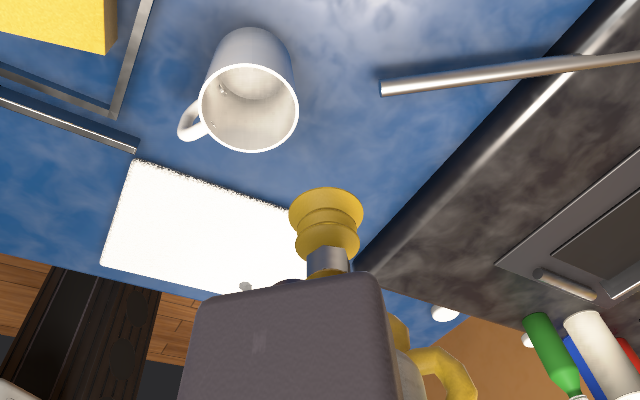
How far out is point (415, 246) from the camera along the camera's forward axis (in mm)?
507

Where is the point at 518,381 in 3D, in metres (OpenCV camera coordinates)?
(0.790, 0.723, 1.627)

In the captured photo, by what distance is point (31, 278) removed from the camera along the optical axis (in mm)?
1857

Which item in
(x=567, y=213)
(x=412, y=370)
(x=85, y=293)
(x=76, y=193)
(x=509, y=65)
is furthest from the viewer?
(x=85, y=293)

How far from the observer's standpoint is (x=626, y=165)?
44.1cm

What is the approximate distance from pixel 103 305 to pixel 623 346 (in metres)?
1.220

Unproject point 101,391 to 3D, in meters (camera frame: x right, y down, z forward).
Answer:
(-0.550, 0.482, 1.028)

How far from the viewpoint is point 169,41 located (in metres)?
0.348

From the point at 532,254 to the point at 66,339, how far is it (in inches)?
45.36

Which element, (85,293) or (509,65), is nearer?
(509,65)

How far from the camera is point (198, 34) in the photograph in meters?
0.346

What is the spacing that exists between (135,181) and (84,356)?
0.847m

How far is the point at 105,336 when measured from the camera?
3.555 feet

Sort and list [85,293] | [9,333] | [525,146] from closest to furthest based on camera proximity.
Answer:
1. [525,146]
2. [85,293]
3. [9,333]

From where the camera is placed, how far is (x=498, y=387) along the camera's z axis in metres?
1.693

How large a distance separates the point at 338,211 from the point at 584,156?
0.417 metres

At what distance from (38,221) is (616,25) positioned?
1.997 ft

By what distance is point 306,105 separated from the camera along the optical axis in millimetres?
399

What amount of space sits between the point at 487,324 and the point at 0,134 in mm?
1901

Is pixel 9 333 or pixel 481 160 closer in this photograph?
pixel 481 160

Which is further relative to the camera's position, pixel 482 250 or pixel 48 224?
pixel 482 250

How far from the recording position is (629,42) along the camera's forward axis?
352 mm

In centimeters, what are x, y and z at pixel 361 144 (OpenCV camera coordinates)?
(4.4, -5.9, 43.5)
